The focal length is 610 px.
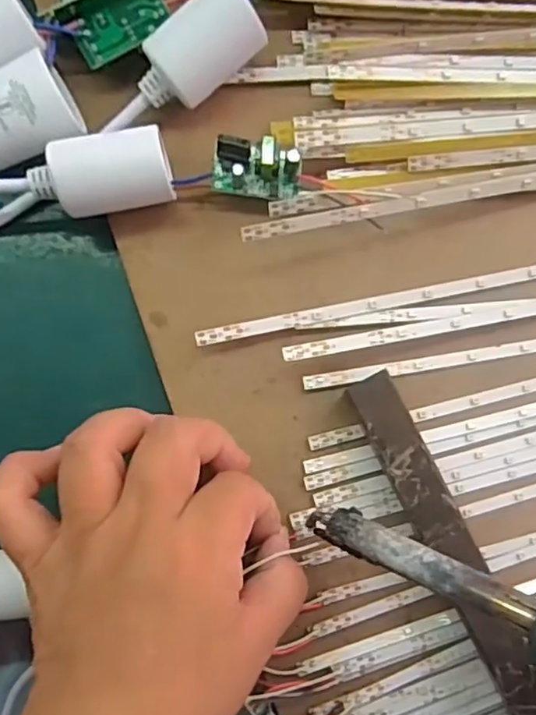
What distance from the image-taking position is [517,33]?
282 millimetres

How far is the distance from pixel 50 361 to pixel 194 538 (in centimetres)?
11.9

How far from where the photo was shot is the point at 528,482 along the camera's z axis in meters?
0.260

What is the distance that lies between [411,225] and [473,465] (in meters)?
0.112

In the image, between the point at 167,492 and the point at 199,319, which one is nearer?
the point at 167,492

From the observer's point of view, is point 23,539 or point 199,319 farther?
point 199,319

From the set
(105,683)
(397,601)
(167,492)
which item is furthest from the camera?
(397,601)

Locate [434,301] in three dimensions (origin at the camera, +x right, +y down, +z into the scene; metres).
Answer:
(0.075, -0.023, 0.273)

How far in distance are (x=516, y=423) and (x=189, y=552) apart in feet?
0.516

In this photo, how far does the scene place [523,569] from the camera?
253mm

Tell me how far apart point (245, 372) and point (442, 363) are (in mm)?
88

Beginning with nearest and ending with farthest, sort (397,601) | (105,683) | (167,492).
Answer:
(105,683)
(167,492)
(397,601)

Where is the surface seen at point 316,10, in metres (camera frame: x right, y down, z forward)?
(0.024, -0.143, 0.289)

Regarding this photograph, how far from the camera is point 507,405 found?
0.266m

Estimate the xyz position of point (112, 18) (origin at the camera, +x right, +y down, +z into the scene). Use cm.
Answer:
(-5.9, -13.1, 28.5)

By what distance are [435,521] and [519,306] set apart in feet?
0.342

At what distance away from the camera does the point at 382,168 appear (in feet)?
0.916

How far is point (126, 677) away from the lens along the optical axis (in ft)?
0.614

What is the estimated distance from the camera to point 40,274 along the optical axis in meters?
0.286

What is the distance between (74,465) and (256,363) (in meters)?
0.088

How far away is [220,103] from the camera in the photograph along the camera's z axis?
294 millimetres

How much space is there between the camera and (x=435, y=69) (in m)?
0.282

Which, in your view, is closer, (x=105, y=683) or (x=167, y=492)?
(x=105, y=683)
